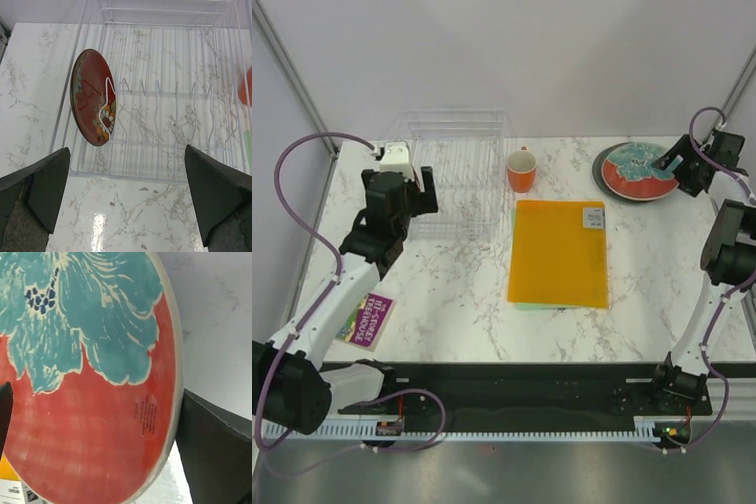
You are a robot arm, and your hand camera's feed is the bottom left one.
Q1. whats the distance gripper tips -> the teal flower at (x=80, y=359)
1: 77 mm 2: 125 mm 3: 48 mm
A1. 3

